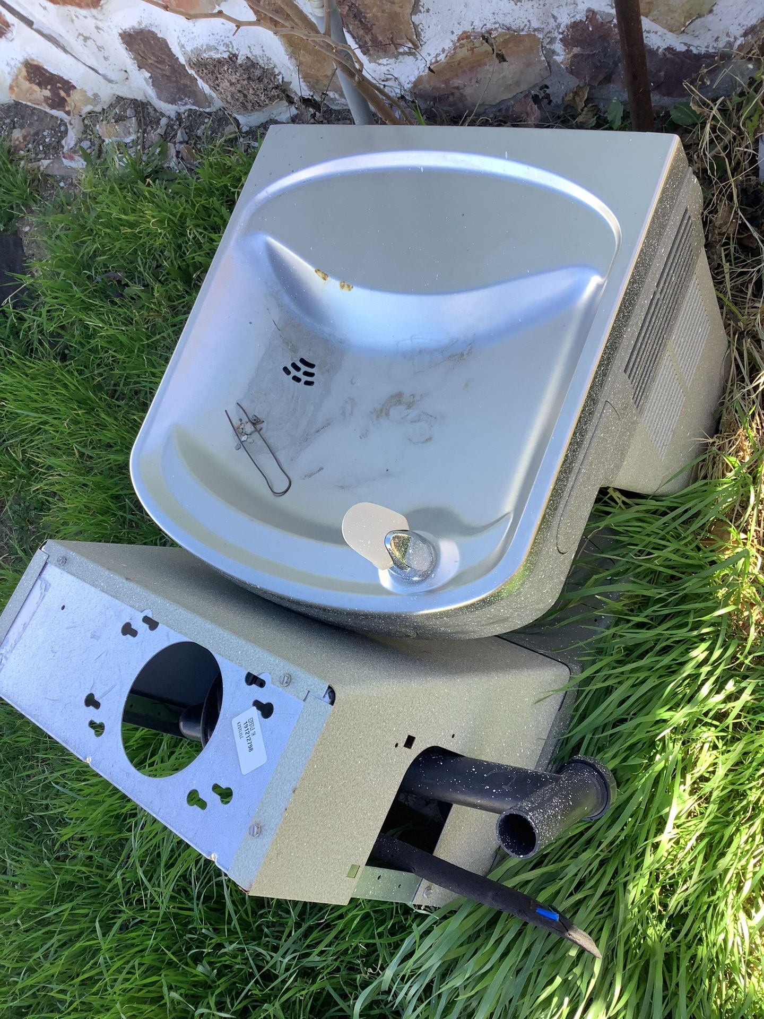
Side to side, the width of the stainless steel basin is about 0.42 m.
The range from the camera to the black drain pipe seen at (517, 794) is 1.05 m.
